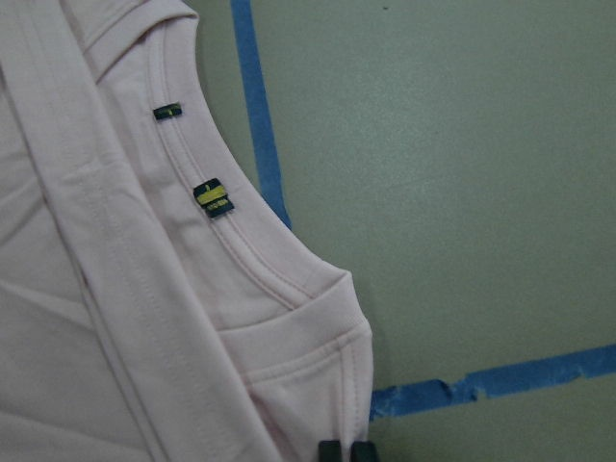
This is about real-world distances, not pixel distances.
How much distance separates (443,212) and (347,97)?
7.1 centimetres

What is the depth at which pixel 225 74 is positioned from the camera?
0.708 ft

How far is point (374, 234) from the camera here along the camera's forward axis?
7.33 inches

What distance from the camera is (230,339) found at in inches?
6.60

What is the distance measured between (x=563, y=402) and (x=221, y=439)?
0.123 m

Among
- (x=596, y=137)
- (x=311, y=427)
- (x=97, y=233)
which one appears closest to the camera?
(x=311, y=427)

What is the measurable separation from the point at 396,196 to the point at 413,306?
4.8 centimetres

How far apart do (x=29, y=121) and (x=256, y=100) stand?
0.332 ft

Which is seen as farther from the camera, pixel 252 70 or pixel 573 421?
pixel 252 70

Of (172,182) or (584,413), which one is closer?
(584,413)

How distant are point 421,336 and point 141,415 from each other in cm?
10.6

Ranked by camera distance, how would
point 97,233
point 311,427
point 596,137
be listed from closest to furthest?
1. point 311,427
2. point 97,233
3. point 596,137

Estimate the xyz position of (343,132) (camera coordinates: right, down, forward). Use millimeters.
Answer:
(16, -45, 204)

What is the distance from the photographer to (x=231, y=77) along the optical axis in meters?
0.215

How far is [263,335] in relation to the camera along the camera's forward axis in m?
0.168

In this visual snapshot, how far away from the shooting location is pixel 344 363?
16.3cm

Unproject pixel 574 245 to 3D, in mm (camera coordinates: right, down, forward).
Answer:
(110, 7, 185)

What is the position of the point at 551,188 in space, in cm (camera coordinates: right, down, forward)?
(10.6, -1.8, 19.5)

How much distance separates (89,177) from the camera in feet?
0.615

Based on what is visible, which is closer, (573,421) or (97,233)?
(573,421)

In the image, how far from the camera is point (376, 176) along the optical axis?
0.644 feet

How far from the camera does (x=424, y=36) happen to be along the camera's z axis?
0.226 meters

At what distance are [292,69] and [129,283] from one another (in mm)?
125
